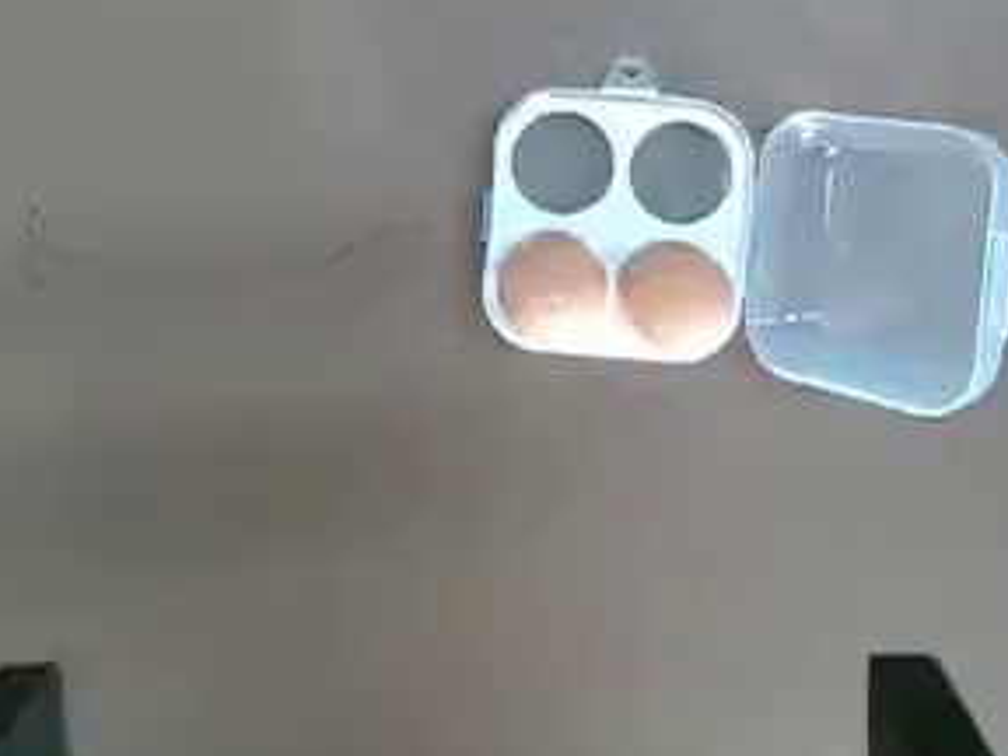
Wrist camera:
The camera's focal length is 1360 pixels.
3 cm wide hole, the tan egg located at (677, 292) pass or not no
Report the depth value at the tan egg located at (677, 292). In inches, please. I'd estimate 20.4 in.
